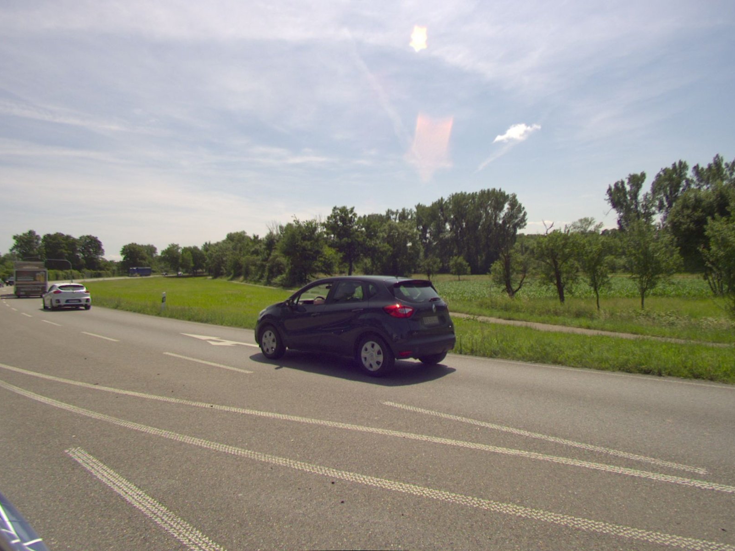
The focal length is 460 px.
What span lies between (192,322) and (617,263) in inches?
785

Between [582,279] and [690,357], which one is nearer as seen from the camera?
[690,357]

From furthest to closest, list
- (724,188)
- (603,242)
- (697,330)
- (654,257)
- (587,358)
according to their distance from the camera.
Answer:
(724,188) → (603,242) → (654,257) → (697,330) → (587,358)

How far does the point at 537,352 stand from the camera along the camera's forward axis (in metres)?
8.59

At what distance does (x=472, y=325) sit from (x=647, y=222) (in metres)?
18.8

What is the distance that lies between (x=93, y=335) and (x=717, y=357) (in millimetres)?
14354

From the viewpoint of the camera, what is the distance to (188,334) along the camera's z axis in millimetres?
13164

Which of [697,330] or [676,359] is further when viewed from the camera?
[697,330]

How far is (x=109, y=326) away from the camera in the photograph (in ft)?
51.6

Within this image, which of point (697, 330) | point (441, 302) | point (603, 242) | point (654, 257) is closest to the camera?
point (441, 302)

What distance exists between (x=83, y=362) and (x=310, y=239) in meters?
53.5

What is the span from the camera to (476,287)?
71348mm

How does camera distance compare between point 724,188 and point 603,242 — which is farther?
point 724,188

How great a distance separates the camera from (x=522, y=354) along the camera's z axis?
873cm

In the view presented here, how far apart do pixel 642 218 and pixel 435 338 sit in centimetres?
1881

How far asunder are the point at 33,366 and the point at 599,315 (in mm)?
18222

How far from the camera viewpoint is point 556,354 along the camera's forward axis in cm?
837

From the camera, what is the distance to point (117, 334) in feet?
43.5

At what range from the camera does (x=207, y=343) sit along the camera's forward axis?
432 inches

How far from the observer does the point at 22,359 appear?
28.7 ft

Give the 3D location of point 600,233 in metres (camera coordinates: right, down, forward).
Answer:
(11.85, -2.11, 23.59)

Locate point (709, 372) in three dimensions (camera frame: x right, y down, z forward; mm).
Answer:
(5086, 1408, 6924)

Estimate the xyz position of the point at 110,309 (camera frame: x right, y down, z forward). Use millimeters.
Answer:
(-14854, 1898, 26242)
